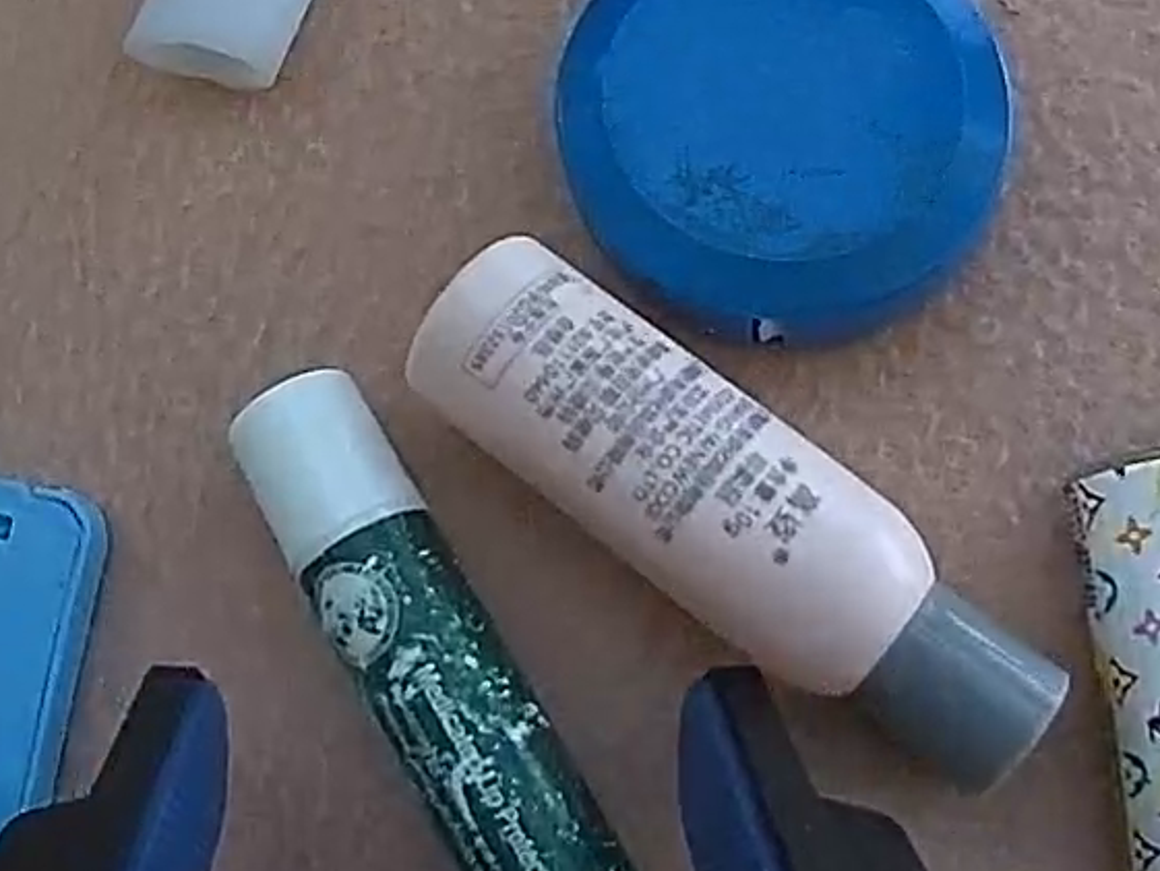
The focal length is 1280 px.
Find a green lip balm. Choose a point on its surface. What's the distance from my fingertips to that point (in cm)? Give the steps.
Where the fingertips would meet: at (458, 724), depth: about 12.9 cm
Green lip balm: at (445, 696), depth: about 11.9 cm
Forward = object depth - fingertip depth = 11.9 - 12.9 = -1.0 cm
Right of the fingertips: about -0.1 cm
Down from the fingertips: about -0.6 cm
Straight-line distance = sqrt(forward^2 + right^2 + down^2) = sqrt((-1.0)^2 + (-0.1)^2 + (-0.6)^2) = 1.2 cm
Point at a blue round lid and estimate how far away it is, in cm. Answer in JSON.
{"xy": [778, 89], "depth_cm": 12.9}
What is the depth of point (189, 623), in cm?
14.4
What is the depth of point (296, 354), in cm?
14.9
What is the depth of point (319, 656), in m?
0.14
